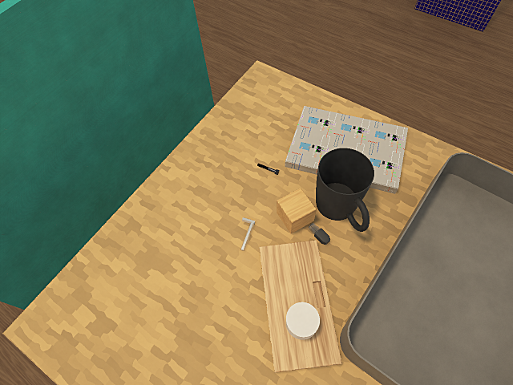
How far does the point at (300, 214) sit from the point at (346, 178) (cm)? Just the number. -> 11.3
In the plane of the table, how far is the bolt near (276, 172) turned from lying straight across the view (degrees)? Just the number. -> 26
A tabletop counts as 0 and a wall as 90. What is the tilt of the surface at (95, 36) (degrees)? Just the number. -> 90
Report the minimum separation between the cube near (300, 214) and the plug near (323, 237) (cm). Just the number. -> 0.5
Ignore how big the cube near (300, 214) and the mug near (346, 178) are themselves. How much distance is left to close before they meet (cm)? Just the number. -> 1.4
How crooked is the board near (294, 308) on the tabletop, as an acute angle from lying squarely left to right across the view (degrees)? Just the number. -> 84
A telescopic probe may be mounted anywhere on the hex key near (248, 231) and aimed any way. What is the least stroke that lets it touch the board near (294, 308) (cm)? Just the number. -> 2.2
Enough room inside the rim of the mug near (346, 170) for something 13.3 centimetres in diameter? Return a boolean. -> False
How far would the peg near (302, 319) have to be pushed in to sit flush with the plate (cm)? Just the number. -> 2.6
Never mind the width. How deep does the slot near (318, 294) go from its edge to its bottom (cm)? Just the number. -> 0.7
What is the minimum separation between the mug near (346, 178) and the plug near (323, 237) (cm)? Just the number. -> 2.4
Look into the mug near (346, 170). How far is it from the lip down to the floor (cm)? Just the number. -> 9.2
